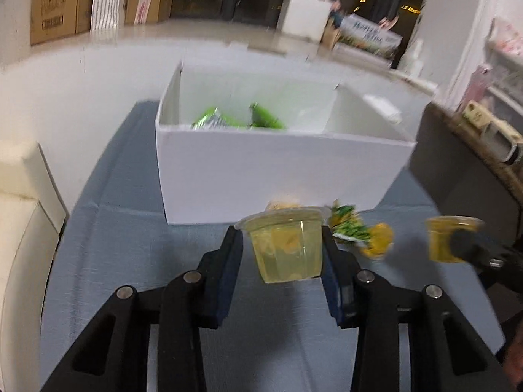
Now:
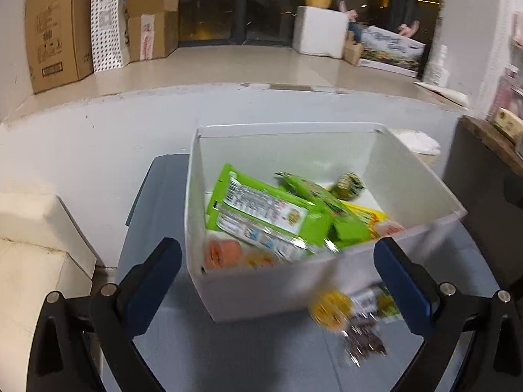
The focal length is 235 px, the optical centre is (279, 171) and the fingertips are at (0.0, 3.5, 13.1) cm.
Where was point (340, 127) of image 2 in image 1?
[306, 78]
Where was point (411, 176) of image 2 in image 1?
[367, 122]
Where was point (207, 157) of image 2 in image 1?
[185, 91]
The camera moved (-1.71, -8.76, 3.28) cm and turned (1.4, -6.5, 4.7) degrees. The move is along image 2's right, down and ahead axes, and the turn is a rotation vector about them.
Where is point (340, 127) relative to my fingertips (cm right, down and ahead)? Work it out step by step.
Match in image 1: (306, 78)
Lens distortion: too large to triangulate
Depth by eye ~ 33.8 cm
Right of the camera ~ 9.2 cm
Down from the camera ~ -6.6 cm
From the fingertips = (right, down, depth) - fingertips = (9.2, -6.6, 33.8) - (0.0, 3.5, 13.1) = (9.2, -10.1, 20.7) cm
Would closing now pinch that exact spot? no
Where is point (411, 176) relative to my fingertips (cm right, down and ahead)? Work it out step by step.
Match in image 1: (367, 122)
Lens distortion: too large to triangulate
Depth by eye ~ 29.2 cm
Right of the camera ~ 18.5 cm
Down from the camera ~ 0.7 cm
From the fingertips = (right, down, depth) - fingertips = (18.5, 0.7, 29.2) - (0.0, 3.5, 13.1) = (18.5, -2.8, 16.1) cm
Would closing now pinch that exact spot? no
